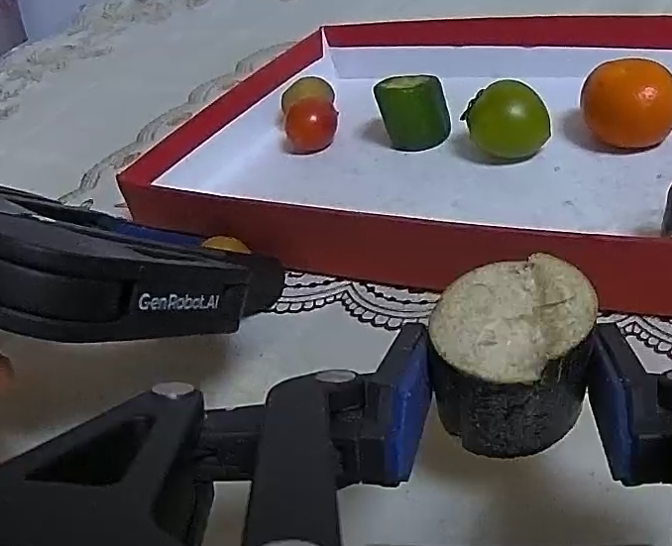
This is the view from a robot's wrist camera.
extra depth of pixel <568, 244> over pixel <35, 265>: 2.5 inches
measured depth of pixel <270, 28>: 22.7 inches
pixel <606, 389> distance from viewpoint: 4.3 inches
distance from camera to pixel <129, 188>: 12.4 inches
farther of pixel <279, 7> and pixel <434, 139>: pixel <279, 7>
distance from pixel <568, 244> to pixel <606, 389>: 4.2 inches
